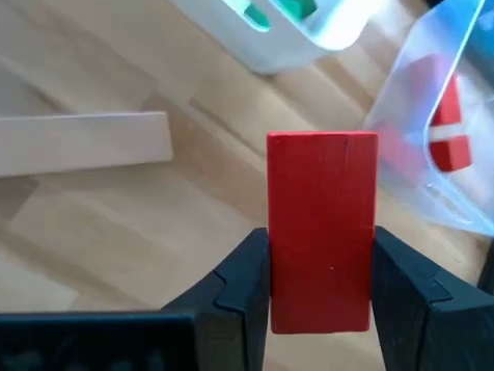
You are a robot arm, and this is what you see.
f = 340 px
Input: how far away is the red block from the camera in this shot
Give it in centimeters. Just the number.
Output: 9.3
Input: How long does the red block measure from end to end, in centimeters? Just the number.
Output: 5.8
Input: Can you estimate how wide the red block actually is, in centimeters? Just the number.
Output: 3.0
